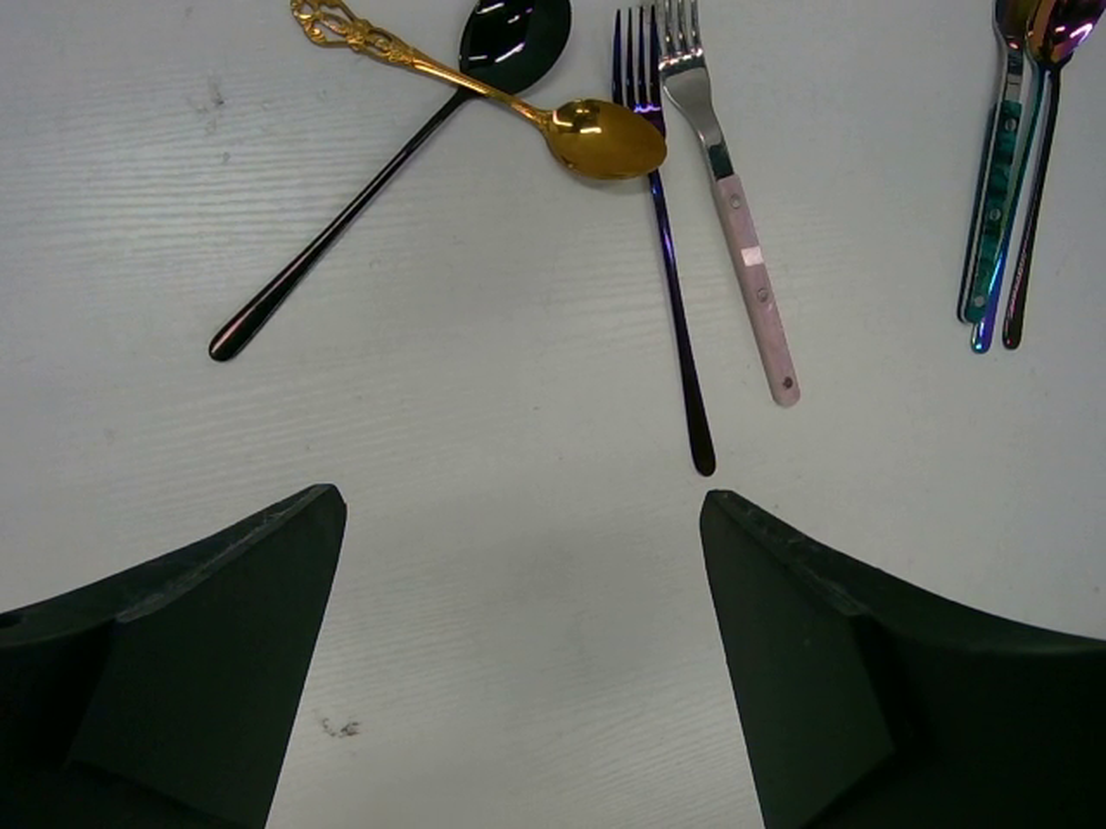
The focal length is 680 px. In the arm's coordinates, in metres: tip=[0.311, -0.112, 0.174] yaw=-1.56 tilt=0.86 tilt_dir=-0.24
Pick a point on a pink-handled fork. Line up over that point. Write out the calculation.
Pink-handled fork: pixel (743, 227)
Where the gripper would land: (438, 443)
Offset right in the image ≈ 0.143 m
Offset up in the image ≈ 0.100 m
Image right, in the arm's axes = (cos(yaw), sin(yaw)) = (cos(-1.56), sin(-1.56)) = (0.011, -1.000)
Image up, in the arm's axes = (-sin(yaw), cos(yaw)) = (1.000, 0.011)
Move = offset right × image right + offset up × image up = 0.143 × (0.011, -1.000) + 0.100 × (1.000, 0.011) = (0.102, -0.142) m
New position = tip + move = (0.311, -0.112) + (0.102, -0.142) = (0.413, -0.254) m
Length of the move = √(0.102² + (-0.142)²) = 0.175 m
Lined up before the move (within 0.02 m)? 0.175 ≥ 0.02, so no
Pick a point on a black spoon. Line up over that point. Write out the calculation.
Black spoon: pixel (372, 182)
Where the gripper would land: (438, 443)
Offset right in the image ≈ -0.028 m
Offset up in the image ≈ 0.110 m
Image right, in the arm's axes = (cos(yaw), sin(yaw)) = (cos(-1.56), sin(-1.56)) = (0.011, -1.000)
Image up, in the arm's axes = (-sin(yaw), cos(yaw)) = (1.000, 0.011)
Move = offset right × image right + offset up × image up = -0.028 × (0.011, -1.000) + 0.110 × (1.000, 0.011) = (0.110, 0.029) m
New position = tip + move = (0.311, -0.112) + (0.110, 0.029) = (0.421, -0.083) m
Length of the move = √(0.110² + 0.029²) = 0.114 m
Lined up before the move (within 0.02 m)? 0.114 ≥ 0.02, so no
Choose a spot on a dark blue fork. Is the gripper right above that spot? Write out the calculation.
Dark blue fork: pixel (673, 259)
Where the gripper would land: (438, 443)
Offset right in the image ≈ 0.109 m
Offset up in the image ≈ 0.085 m
Image right, in the arm's axes = (cos(yaw), sin(yaw)) = (cos(-1.56), sin(-1.56)) = (0.011, -1.000)
Image up, in the arm's axes = (-sin(yaw), cos(yaw)) = (1.000, 0.011)
Move = offset right × image right + offset up × image up = 0.109 × (0.011, -1.000) + 0.085 × (1.000, 0.011) = (0.086, -0.108) m
New position = tip + move = (0.311, -0.112) + (0.086, -0.108) = (0.397, -0.220) m
Length of the move = √(0.086² + (-0.108)²) = 0.138 m
Lined up (within 0.02 m)? 0.138 ≥ 0.02, so no
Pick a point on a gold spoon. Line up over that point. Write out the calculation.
Gold spoon: pixel (503, 95)
Where the gripper would land: (438, 443)
Offset right in the image ≈ 0.027 m
Offset up in the image ≈ 0.150 m
Image right, in the arm's axes = (cos(yaw), sin(yaw)) = (cos(-1.56), sin(-1.56)) = (0.011, -1.000)
Image up, in the arm's axes = (-sin(yaw), cos(yaw)) = (1.000, 0.011)
Move = offset right × image right + offset up × image up = 0.027 × (0.011, -1.000) + 0.150 × (1.000, 0.011) = (0.150, -0.025) m
New position = tip + move = (0.311, -0.112) + (0.150, -0.025) = (0.461, -0.137) m
Length of the move = √(0.150² + (-0.025)²) = 0.152 m
Lined up before the move (within 0.02 m)? 0.152 ≥ 0.02, so no
